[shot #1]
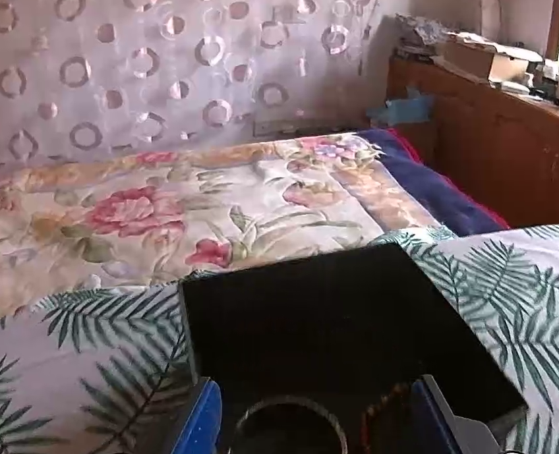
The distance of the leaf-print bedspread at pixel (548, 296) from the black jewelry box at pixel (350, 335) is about 7 inches.
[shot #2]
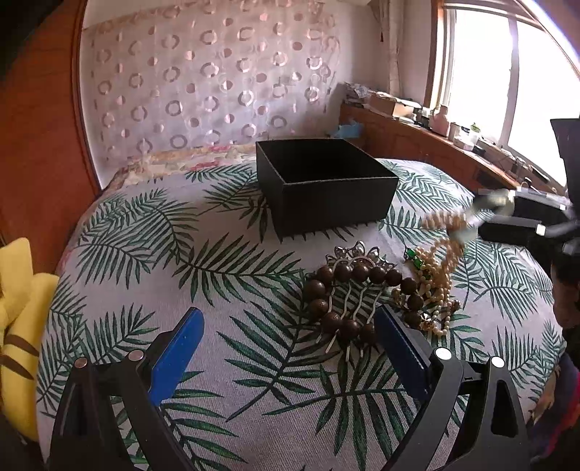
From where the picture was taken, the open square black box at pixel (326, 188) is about 7 inches away.
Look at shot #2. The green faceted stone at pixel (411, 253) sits 8 inches from the camera.
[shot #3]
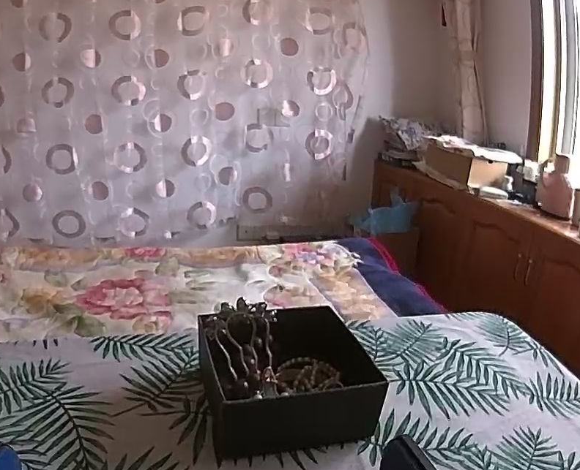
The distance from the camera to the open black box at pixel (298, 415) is 12 inches.
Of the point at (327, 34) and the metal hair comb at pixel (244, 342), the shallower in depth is the metal hair comb at pixel (244, 342).
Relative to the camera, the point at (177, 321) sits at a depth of 41 inches.
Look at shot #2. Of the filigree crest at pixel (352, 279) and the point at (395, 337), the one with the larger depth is the filigree crest at pixel (352, 279).
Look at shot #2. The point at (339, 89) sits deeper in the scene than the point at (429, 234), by 61 inches.
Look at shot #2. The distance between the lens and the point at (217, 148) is 47 inches.
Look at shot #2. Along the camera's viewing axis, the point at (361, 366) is 5 inches out.
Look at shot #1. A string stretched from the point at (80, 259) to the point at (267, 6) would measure 60 inches.
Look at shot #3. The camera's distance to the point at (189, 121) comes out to 82 inches.
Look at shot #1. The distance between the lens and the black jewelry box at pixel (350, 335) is 9 inches.
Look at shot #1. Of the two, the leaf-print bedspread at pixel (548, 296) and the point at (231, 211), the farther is the point at (231, 211).
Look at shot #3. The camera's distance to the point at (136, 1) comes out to 72 inches.
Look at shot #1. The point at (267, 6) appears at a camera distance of 69 inches.
